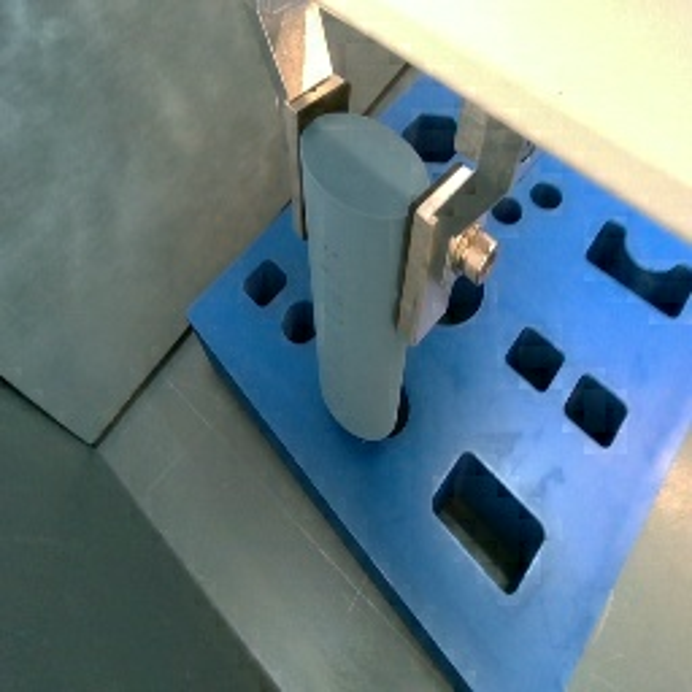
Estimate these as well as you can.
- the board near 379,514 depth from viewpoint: 7.6 inches.
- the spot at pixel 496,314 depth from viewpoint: 9.0 inches.
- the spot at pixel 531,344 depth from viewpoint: 9.0 inches.
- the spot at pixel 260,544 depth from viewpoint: 9.5 inches.
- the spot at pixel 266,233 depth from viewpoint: 10.8 inches.
